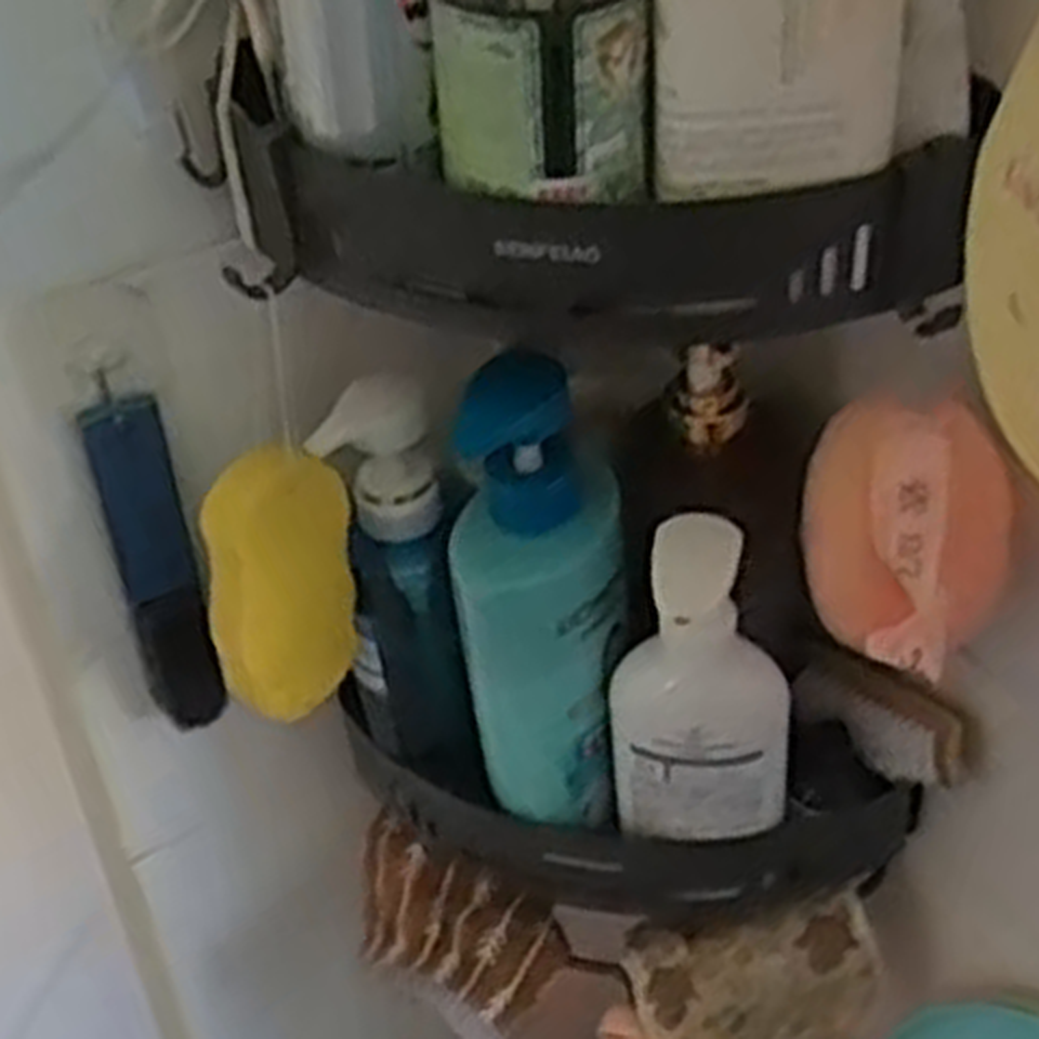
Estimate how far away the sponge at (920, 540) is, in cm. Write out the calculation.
Edge pixels: (935, 401), (935, 684)
Real size across the line of sight ≈ 10.1 cm
Apparent size = 684 - 401 = 283 px
Focal length ≈ 1530 px
Depth = focal length * real size / apparent size = 1530 * 10.1 / 283 = 54.6 cm
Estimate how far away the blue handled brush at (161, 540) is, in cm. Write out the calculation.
Edge pixels: (104, 392), (191, 729)
Real size across the line of sight ≈ 14.7 cm
Apparent size = sqrt((191 - 104)^2 + (729 - 392)^2) = 348 px
Depth = focal length * real size / apparent size = 1530 * 14.7 / 348 = 64.6 cm
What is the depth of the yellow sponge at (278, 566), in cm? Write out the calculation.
Edge pixels: (271, 443), (283, 722)
Real size across the line of sight ≈ 11.1 cm
Apparent size = sqrt((283 - 271)^2 + (722 - 443)^2) = 279 px
Depth = focal length * real size / apparent size = 1530 * 11.1 / 279 = 60.9 cm
